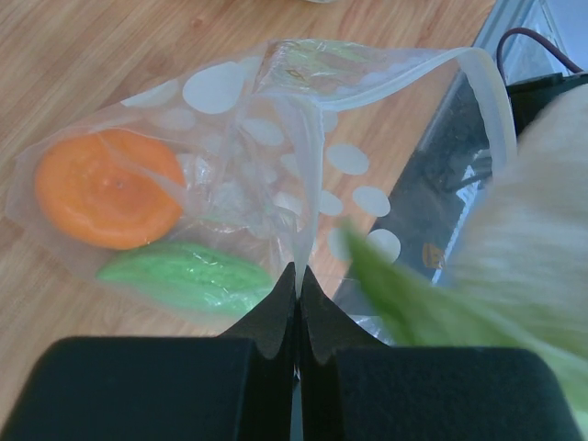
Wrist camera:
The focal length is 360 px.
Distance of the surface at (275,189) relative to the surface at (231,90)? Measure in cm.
About 9.2 cm
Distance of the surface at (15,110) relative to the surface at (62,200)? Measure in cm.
About 8.1 cm
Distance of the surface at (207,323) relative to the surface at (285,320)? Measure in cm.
About 24.0 cm
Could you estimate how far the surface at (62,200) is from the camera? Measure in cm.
About 20.2 cm
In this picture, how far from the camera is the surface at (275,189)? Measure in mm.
About 315 mm
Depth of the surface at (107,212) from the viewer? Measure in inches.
About 8.4 in
